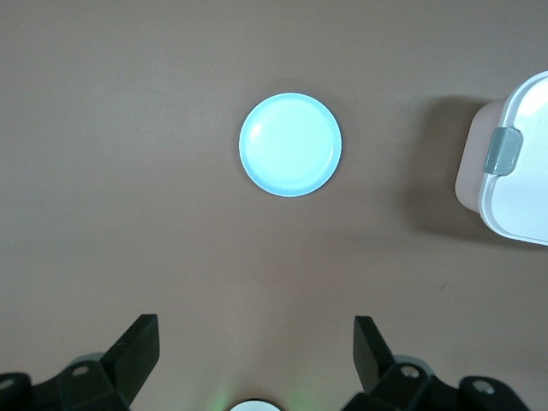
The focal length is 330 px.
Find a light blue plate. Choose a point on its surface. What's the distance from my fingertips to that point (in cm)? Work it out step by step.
Where the fingertips would meet: at (255, 334), depth: about 16.4 cm
Light blue plate: at (288, 144), depth: about 61.3 cm
Forward = object depth - fingertip depth = 61.3 - 16.4 = 44.9 cm
Right of the fingertips: about 3.3 cm
Down from the fingertips: about -18.2 cm
Total distance = sqrt(forward^2 + right^2 + down^2) = sqrt(44.9^2 + 3.3^2 + (-18.2)^2) = 48.6 cm
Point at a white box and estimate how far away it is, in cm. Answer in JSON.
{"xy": [522, 197], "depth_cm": 46.9}
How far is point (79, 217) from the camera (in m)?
0.662
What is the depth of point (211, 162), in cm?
63.1
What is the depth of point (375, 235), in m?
0.644
